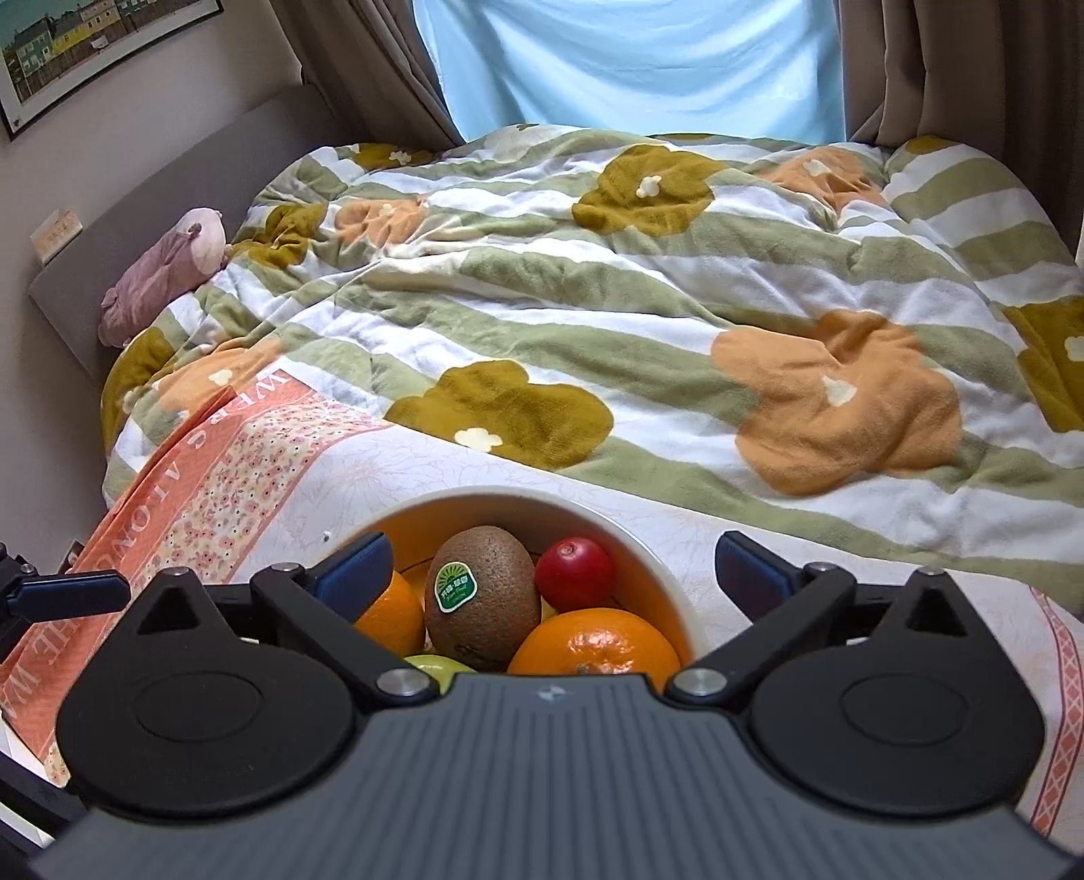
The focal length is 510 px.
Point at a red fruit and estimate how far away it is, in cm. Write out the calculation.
Location: (574, 573)
Endpoints: (534, 580), (613, 567)
Span in pixels = √((613 - 534)² + (580 - 567)²) = 80 px
Actual span ≈ 3.1 cm
Depth = focal length × actual span / span in pixels = 510 × 3.1 / 80 = 19.8 cm
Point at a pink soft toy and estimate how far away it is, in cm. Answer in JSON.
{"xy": [190, 252], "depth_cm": 86.9}
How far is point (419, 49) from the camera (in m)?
1.156
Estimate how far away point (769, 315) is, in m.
0.549
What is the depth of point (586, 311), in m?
0.625
